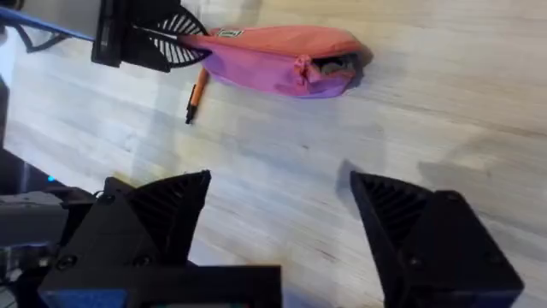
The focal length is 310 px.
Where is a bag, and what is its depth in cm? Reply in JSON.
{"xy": [301, 61], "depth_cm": 31.6}
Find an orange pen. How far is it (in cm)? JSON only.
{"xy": [198, 88], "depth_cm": 48.7}
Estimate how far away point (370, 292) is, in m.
0.38
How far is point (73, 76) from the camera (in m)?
0.66
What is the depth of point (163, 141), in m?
0.54
